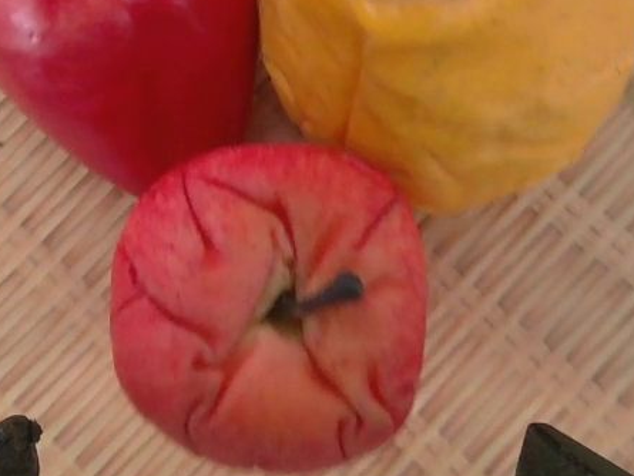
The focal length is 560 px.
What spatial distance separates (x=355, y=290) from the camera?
8.3 centimetres

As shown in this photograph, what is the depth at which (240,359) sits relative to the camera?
8.3 centimetres

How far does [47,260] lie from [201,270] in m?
0.07

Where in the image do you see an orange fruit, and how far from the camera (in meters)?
(453, 50), 0.076 meters

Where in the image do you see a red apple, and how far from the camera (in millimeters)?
(268, 307), 86 millimeters

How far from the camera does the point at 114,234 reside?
0.448 ft

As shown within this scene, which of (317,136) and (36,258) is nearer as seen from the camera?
(317,136)

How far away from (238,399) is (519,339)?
0.265 ft

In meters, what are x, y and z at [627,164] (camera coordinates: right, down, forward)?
(0.072, -0.017, 0.136)

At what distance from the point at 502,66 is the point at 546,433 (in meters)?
0.06

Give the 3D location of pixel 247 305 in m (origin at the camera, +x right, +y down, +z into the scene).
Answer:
(-0.010, 0.010, 0.083)

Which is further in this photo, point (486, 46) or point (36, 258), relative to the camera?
point (36, 258)

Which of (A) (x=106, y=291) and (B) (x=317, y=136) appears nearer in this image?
(B) (x=317, y=136)

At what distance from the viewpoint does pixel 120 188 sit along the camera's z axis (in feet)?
0.41

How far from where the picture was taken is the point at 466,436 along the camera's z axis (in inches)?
5.22

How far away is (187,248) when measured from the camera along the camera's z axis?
0.09 meters

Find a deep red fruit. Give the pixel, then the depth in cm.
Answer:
(99,36), 9.7 cm

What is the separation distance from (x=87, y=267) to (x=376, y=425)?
0.278 feet

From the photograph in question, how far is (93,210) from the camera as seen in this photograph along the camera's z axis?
13.6 centimetres

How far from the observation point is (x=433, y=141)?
0.303ft
